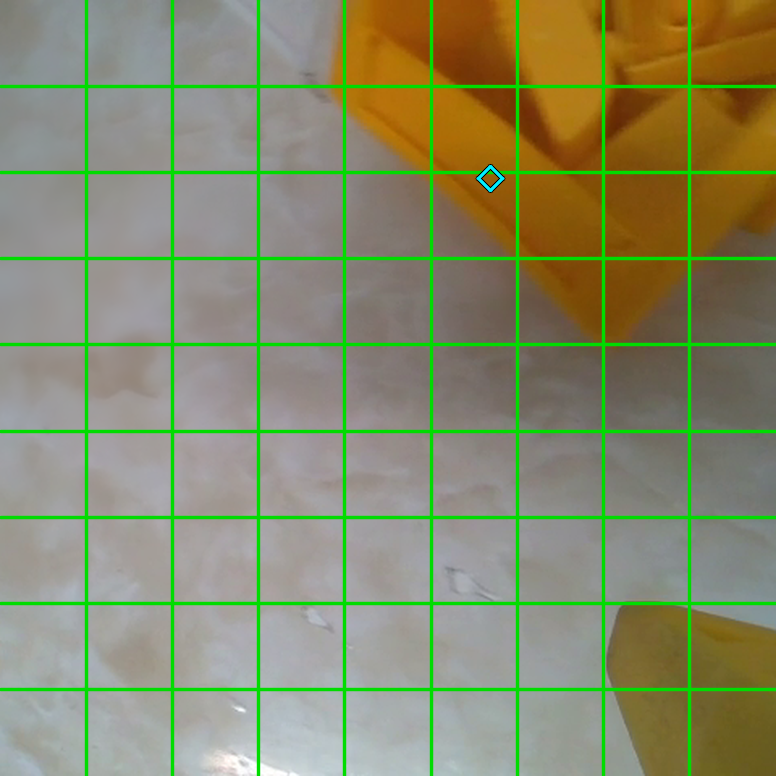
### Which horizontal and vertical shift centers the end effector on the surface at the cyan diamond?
Jog 5.2 cm right and 5.1 cm up.

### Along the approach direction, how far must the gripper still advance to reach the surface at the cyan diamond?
10.9 cm more.

